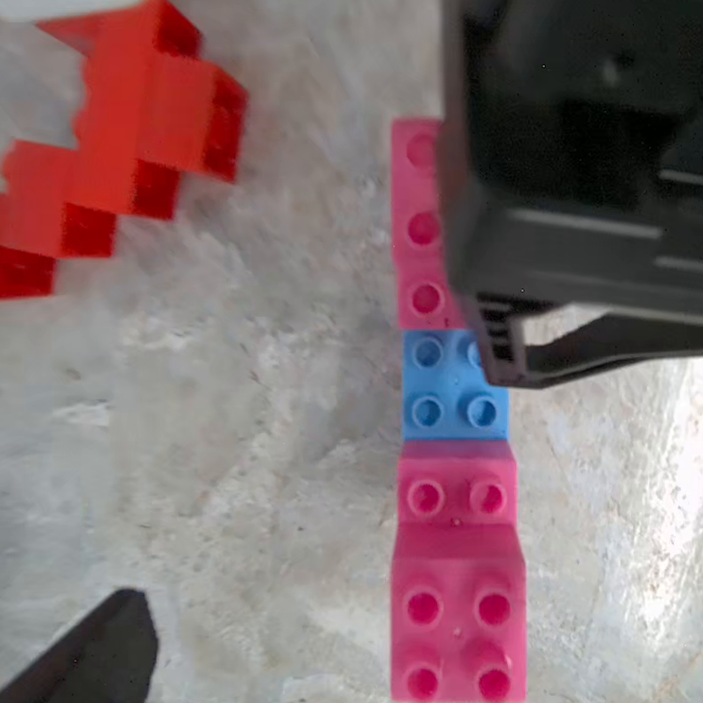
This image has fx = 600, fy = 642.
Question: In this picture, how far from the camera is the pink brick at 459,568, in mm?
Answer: Roughly 137 millimetres

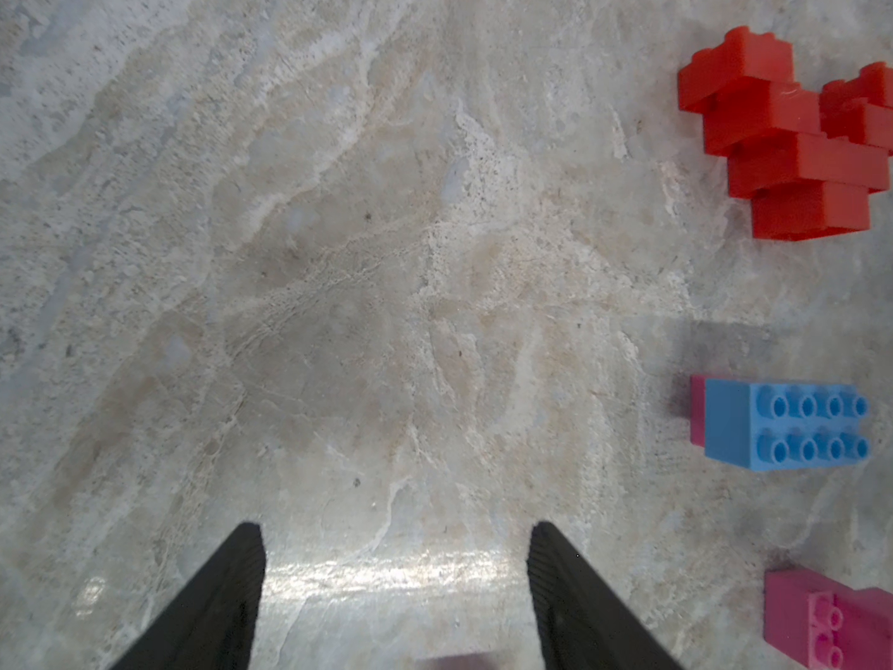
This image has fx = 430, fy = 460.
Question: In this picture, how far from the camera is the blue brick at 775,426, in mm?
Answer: Roughly 169 millimetres

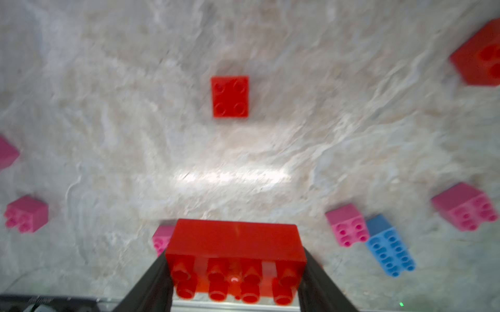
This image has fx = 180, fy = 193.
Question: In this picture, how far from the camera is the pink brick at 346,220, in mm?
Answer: Roughly 183 millimetres

